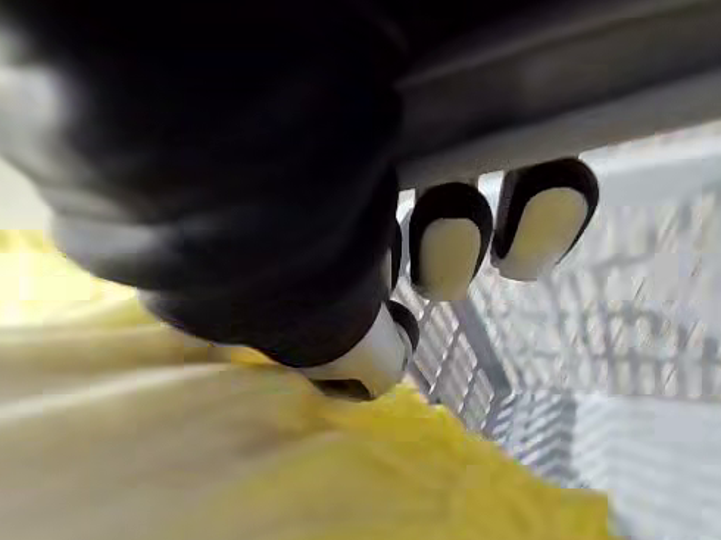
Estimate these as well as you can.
So how far is the handle seen at (606, 56) from the spot at (275, 377) in cm? Answer: 11.8 cm
Of the handle seen at (606, 56) and the spot at (275, 377), which has the smaller depth? Answer: The handle seen at (606, 56)
Tell me the distance between the camera and the spot at (396, 84). Use cm. Answer: 6.2 cm
What's the camera depth reading for the spot at (271, 398) in cm? Answer: 13.7 cm
Say whether the spot at (295, 256) sits closer to the lens than the spot at (327, 384) does. (Y/N) Answer: Y
What is the distance between the camera and the spot at (12, 411) in cm? Answer: 10.9 cm
Using depth, how far is the spot at (396, 84) from the spot at (12, 411) in cm? Answer: 12.0 cm
